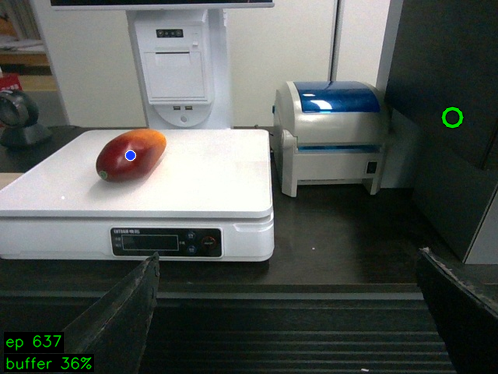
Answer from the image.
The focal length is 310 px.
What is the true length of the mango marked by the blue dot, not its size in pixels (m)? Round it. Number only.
0.09
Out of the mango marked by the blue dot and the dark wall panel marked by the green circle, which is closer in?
dark wall panel
